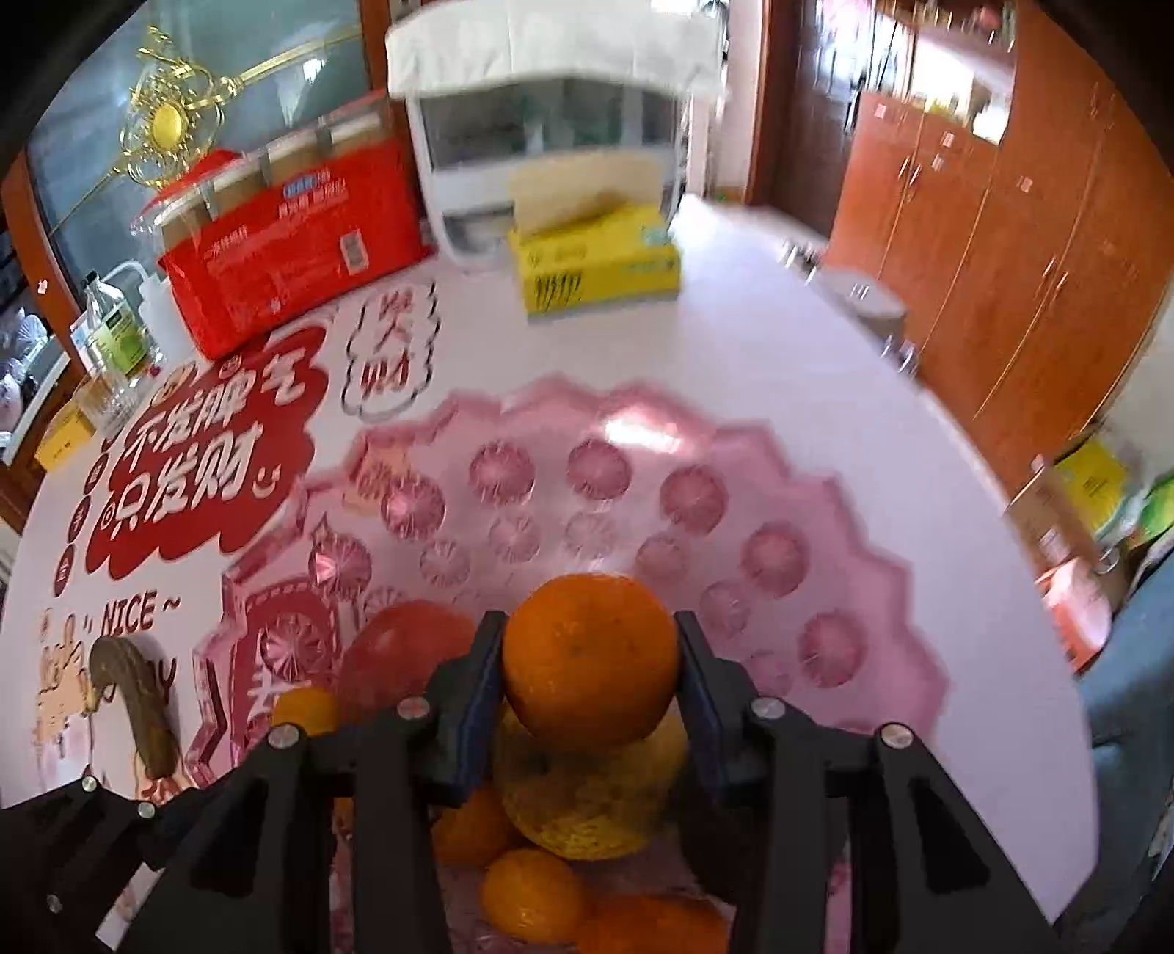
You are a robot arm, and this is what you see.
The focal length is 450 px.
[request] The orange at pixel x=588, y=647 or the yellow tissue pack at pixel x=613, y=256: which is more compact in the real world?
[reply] The orange
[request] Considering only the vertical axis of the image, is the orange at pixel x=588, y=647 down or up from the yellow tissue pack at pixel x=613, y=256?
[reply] Down
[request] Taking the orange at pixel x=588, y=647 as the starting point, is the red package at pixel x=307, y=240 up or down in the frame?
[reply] Up
